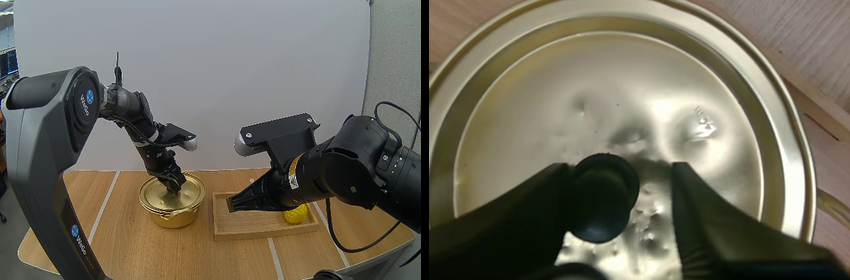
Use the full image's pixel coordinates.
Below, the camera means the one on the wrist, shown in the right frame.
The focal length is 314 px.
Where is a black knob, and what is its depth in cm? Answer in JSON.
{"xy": [602, 184], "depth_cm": 11.4}
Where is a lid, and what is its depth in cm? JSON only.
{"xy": [633, 85], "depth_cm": 13.4}
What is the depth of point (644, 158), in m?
0.132
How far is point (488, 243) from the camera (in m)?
0.072
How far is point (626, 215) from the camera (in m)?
0.115
